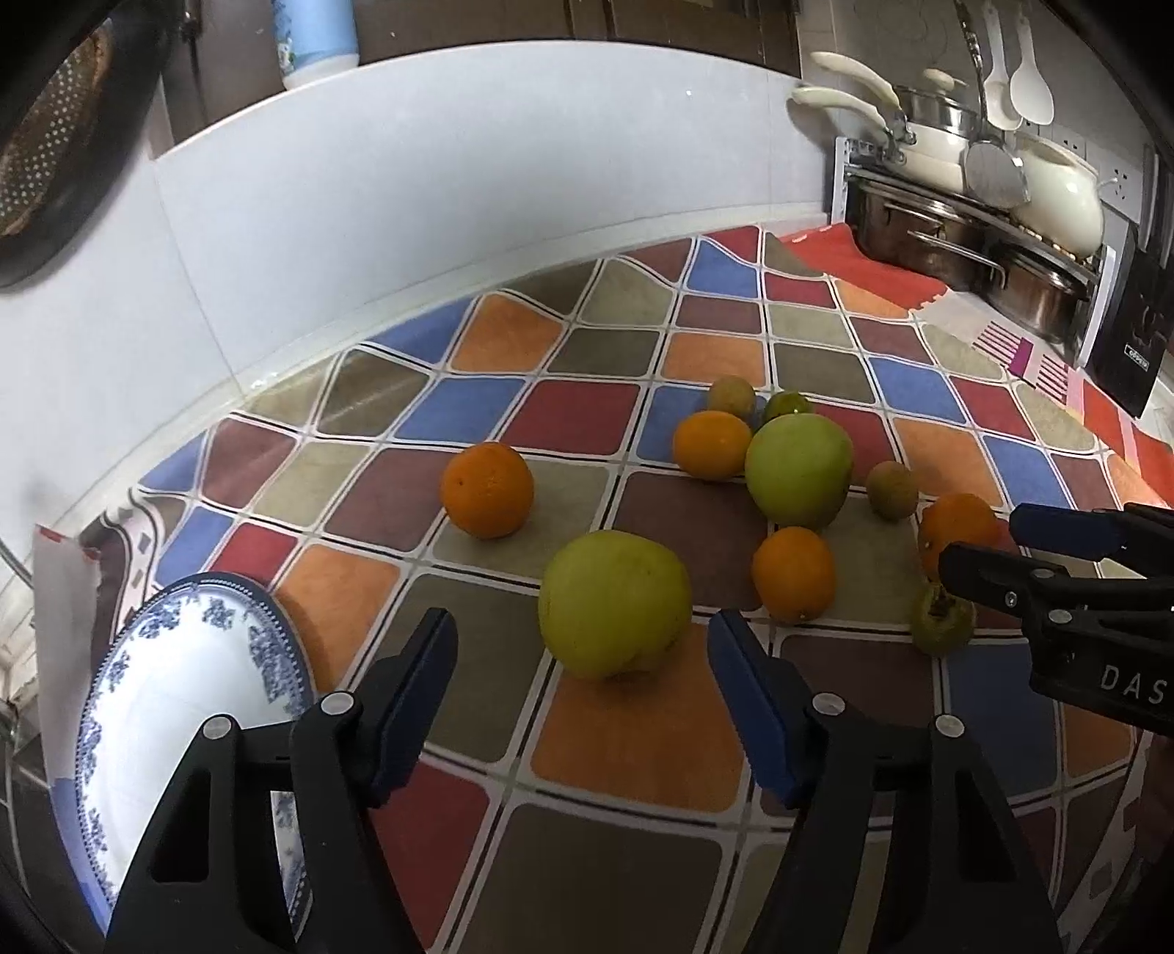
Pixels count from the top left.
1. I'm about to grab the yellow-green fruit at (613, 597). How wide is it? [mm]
approx. 46 mm
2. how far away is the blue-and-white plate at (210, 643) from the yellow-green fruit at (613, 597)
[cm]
approx. 20.4 cm
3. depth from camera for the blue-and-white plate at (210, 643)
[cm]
approx. 16.1 cm
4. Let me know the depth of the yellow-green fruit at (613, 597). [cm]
approx. 12.4 cm
